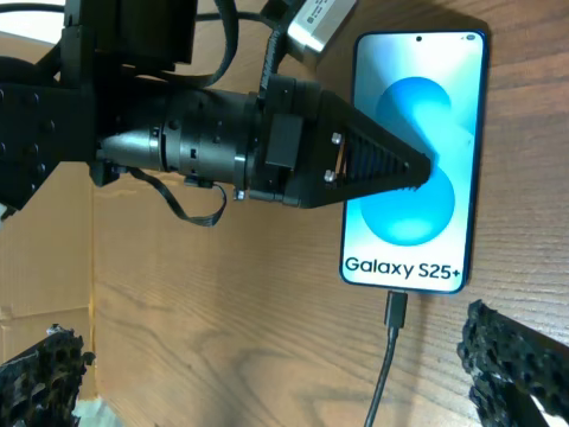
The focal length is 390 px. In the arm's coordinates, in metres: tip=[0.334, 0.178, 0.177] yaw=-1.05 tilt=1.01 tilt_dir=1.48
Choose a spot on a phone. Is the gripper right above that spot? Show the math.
Phone: at (419, 84)
Where the gripper would land: (528, 294)
Gap right in the image ≈ -0.048 m
Gap up in the image ≈ 0.128 m
Image right, in the arm's axes = (cos(yaw), sin(yaw)) = (cos(-1.05), sin(-1.05)) = (0.498, -0.867)
Image up, in the arm's axes = (-sin(yaw), cos(yaw)) = (0.867, 0.498)
Move = gap right × image right + gap up × image up = -0.048 × (0.498, -0.867) + 0.128 × (0.867, 0.498) = (0.087, 0.105) m
New position = tip + move = (0.334, 0.178) + (0.087, 0.105) = (0.421, 0.283) m
Length of the move = √(0.087² + 0.105²) = 0.136 m
Lined up (within 0.02 m)? 0.136 ≥ 0.02, so no
